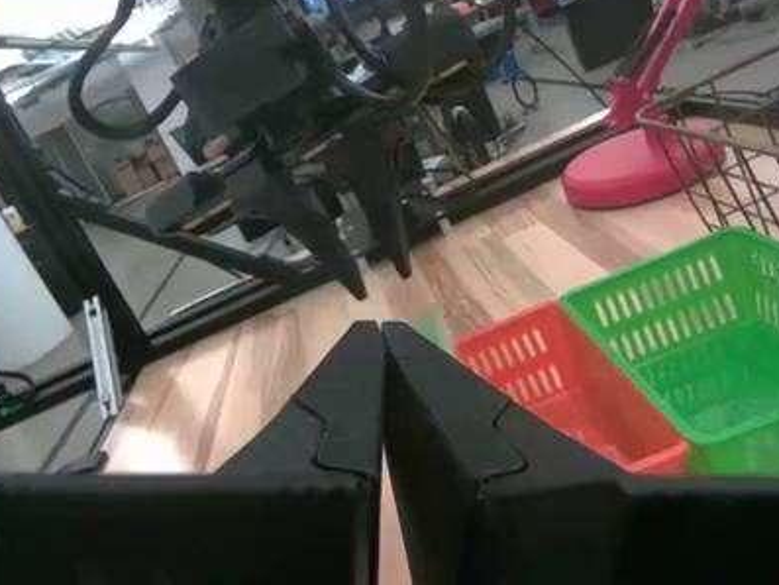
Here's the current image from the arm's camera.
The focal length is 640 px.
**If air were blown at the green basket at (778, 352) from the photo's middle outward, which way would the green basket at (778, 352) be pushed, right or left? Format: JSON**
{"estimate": "right"}

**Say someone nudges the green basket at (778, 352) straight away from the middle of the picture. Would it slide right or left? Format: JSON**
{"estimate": "right"}

